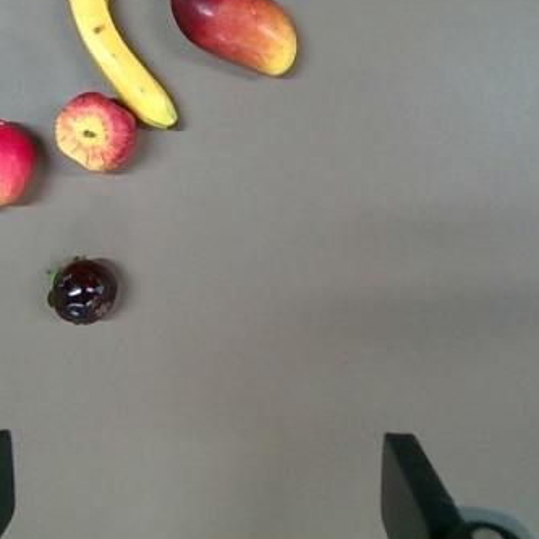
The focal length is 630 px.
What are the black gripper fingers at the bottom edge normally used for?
Grasping and holding objects
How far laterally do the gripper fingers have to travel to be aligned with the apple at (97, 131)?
left 4.3 inches
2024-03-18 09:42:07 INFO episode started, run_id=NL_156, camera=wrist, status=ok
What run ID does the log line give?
NL_156
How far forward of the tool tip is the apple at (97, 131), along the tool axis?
roughly 15.2 inches
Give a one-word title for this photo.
Fruit
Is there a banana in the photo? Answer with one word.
Yes
